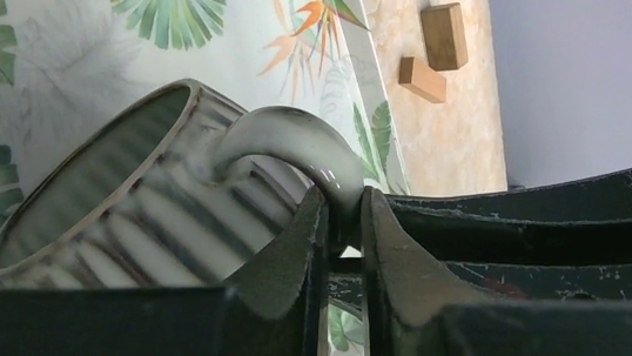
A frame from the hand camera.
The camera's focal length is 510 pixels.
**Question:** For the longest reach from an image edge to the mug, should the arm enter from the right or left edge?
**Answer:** Right

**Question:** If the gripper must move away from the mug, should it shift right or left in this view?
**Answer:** Right

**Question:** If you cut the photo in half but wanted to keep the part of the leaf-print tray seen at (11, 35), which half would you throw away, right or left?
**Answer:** Right

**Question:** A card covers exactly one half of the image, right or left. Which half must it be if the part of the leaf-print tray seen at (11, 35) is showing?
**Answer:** Right

